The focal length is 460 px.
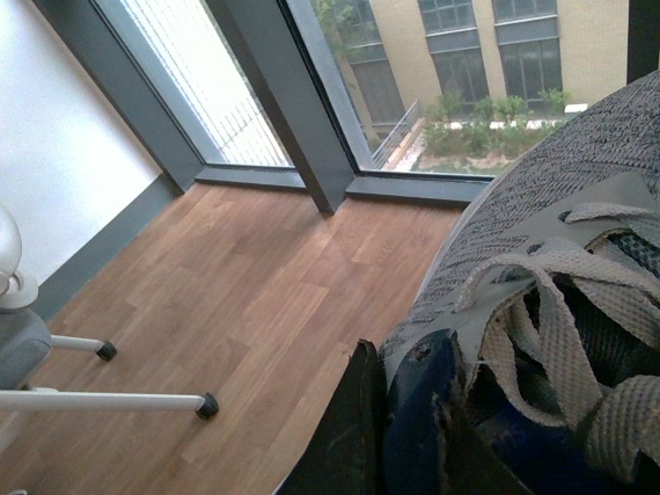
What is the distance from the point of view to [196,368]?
3.850 feet

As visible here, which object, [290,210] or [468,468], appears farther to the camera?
[290,210]

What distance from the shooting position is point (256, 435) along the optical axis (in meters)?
0.959

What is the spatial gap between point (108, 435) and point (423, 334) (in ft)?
4.109

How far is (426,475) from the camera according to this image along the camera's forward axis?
0.207ft

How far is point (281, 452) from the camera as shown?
91.1 centimetres

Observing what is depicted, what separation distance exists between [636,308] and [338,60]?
4.333 feet

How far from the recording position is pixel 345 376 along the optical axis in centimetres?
8.4

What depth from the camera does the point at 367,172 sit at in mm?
1469

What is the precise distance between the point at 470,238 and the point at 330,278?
3.583 feet

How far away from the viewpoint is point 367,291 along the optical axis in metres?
1.139

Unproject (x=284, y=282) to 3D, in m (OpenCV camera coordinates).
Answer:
(-0.127, 0.097, 1.294)

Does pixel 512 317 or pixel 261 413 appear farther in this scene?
pixel 261 413

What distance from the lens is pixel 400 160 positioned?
1.419m

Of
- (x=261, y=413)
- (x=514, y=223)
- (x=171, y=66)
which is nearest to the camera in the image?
(x=514, y=223)

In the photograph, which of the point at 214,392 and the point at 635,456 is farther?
the point at 214,392

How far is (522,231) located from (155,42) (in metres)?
1.907

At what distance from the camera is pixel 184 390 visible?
44.60 inches

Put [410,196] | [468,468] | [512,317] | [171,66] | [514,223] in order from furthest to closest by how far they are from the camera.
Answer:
1. [171,66]
2. [410,196]
3. [514,223]
4. [512,317]
5. [468,468]

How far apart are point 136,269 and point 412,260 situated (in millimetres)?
1061

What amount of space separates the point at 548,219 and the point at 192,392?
1131 millimetres

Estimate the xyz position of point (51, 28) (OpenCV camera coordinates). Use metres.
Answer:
(-0.917, -0.721, 1.535)

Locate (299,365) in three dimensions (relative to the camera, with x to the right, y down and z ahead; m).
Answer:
(-0.069, 0.269, 1.050)
